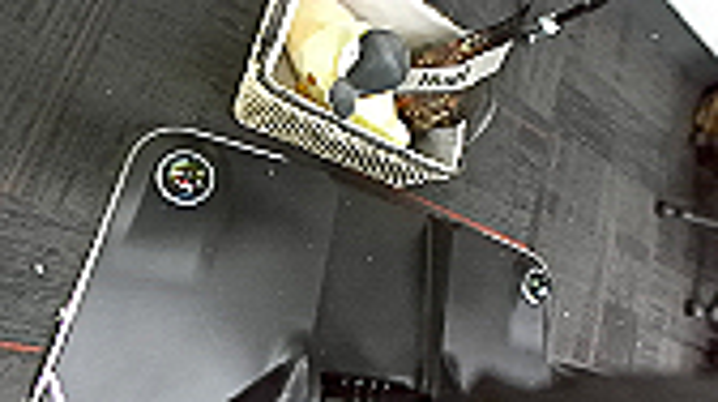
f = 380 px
[request] is the surface at <485, 151> more distant from the lens than the surface at <44, 177>
Write 1 for yes and 0 for no.
[reply] 1
[request] hey which is further back, the floor at pixel <96, 87> or the surface at <574, 160>
[reply] The surface at <574, 160>, I'd say.
[request] What is the depth value of the surface at <442, 109>?
[reply] I'd say 24.8 inches.
[request] Check: the surface at <211, 121> nearer than 50 inches to camera? Write 1 for yes and 0 for no.
[reply] 1
[request] In this picture, how far from the camera is the surface at <514, 331>?
[reply] I'd estimate 23.5 inches.
[request] What's the 3D distance the surface at <532, 365> to the floor at pixel <96, 87>?
[reply] Approximately 31.9 inches.
